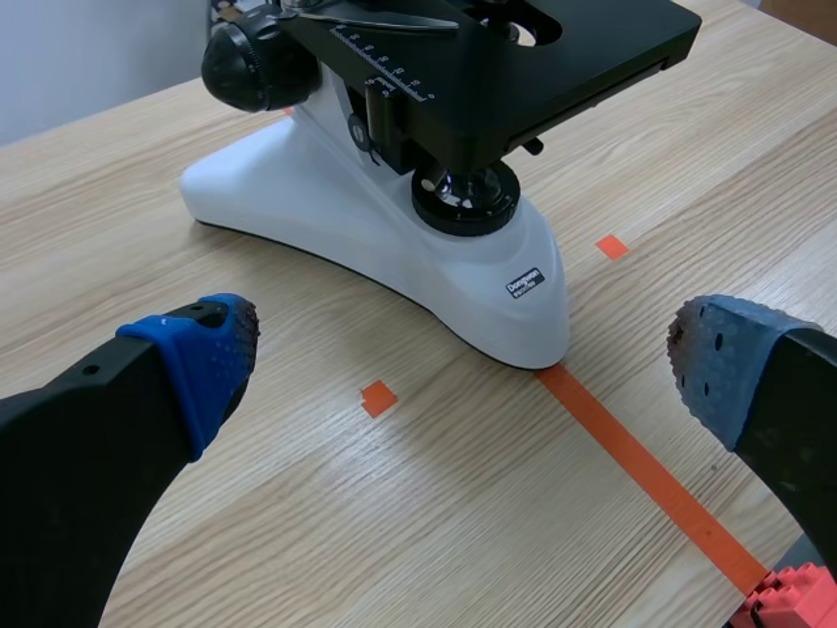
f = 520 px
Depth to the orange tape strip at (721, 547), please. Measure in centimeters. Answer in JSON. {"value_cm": 27.7}
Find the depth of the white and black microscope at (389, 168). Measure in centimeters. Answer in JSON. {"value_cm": 31.7}
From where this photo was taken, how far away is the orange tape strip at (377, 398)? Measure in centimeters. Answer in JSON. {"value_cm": 32.1}
